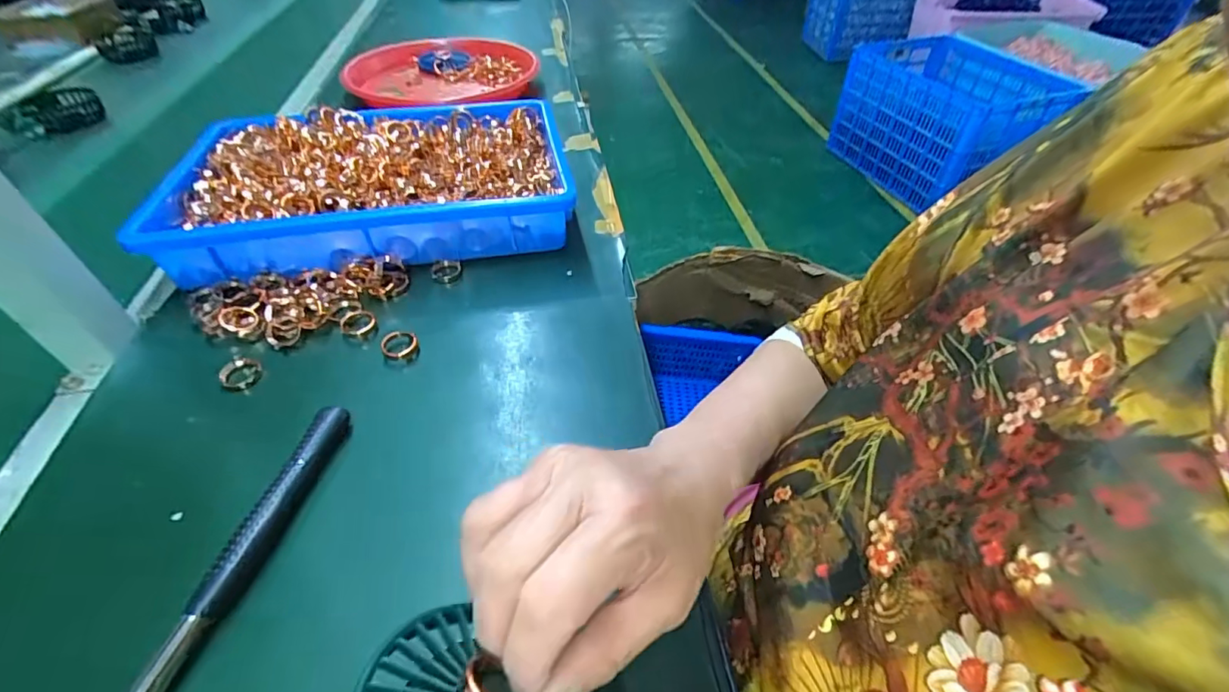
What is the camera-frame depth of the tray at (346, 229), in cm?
52.7
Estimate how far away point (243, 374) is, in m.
0.386
